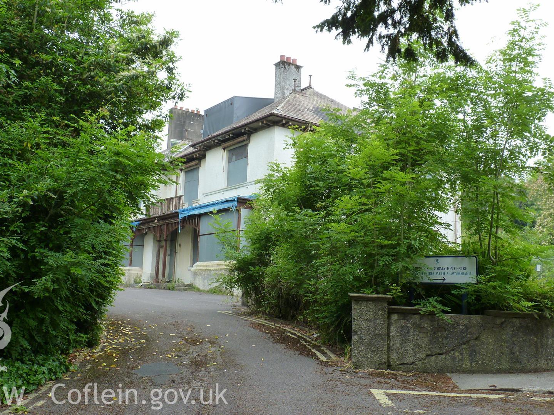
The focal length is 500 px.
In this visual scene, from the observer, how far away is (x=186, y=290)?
23.4 metres

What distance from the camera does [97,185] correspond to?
614cm

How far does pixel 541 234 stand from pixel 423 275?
1059 inches

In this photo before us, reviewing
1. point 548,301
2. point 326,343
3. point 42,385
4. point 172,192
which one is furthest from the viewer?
point 172,192

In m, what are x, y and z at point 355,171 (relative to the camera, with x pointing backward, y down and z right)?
(-8.09, -0.59, 1.28)

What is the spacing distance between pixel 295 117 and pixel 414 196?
14906 millimetres

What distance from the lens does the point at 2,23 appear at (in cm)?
740

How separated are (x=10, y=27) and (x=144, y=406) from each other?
5.63m

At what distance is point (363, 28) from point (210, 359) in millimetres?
5577

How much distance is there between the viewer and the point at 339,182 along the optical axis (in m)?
9.93

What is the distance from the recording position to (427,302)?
7.83 m

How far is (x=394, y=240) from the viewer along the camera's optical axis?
7.97 m

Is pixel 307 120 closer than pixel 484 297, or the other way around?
pixel 484 297

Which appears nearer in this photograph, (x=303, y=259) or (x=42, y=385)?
(x=42, y=385)

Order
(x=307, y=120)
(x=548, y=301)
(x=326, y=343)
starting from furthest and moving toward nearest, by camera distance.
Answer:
1. (x=307, y=120)
2. (x=326, y=343)
3. (x=548, y=301)

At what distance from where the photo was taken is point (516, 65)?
313 inches

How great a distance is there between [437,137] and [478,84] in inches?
41.8

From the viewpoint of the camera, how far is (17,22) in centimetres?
755

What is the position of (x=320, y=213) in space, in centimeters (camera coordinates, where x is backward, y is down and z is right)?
(-950, 12, 83)

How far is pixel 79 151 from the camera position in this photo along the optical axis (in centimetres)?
623

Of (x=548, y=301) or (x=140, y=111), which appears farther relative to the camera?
(x=140, y=111)

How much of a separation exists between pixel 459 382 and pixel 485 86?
4543 millimetres

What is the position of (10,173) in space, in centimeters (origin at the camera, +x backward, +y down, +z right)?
(-602, -41, -320)
